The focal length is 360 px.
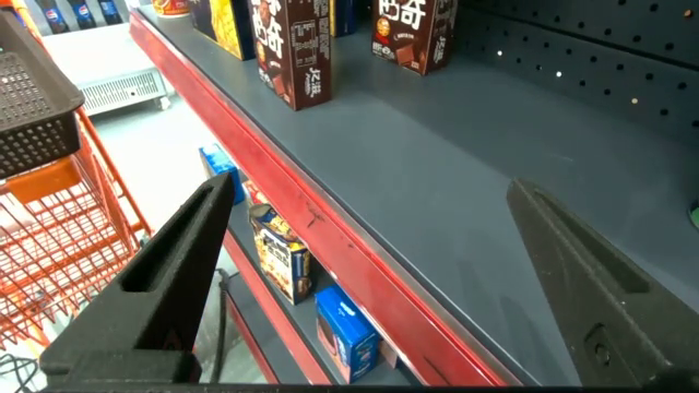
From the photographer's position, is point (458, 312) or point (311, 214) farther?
point (311, 214)

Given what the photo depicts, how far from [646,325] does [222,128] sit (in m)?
0.399

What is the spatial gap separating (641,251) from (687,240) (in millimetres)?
39

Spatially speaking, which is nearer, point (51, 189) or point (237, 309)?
point (51, 189)

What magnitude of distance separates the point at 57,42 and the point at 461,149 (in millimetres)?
2054

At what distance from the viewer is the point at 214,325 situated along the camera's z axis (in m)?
1.082

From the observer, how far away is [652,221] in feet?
0.848

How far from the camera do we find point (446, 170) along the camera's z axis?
0.974 feet

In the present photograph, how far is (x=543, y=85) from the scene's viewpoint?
0.409 metres

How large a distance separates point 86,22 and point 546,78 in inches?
81.26

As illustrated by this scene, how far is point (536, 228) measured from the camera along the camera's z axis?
0.340ft

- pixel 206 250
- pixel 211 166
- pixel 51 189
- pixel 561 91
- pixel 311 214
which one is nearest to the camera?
pixel 206 250

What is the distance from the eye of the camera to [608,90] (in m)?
0.364

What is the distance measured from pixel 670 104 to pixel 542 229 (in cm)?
35.0

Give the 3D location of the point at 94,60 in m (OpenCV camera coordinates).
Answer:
(-1.203, -0.640, 1.663)

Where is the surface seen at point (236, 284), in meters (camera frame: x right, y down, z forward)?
(-0.329, 0.263, 1.043)

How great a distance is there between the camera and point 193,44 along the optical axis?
0.487 metres

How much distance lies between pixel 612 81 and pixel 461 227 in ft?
0.840

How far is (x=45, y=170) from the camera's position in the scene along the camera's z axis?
496 millimetres

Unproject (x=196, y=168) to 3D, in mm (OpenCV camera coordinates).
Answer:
(-666, -117, 1549)

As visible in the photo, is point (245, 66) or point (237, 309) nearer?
point (245, 66)

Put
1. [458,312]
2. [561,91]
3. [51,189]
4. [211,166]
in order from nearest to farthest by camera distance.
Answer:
[458,312] → [561,91] → [51,189] → [211,166]

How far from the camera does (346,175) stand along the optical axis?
0.293 meters
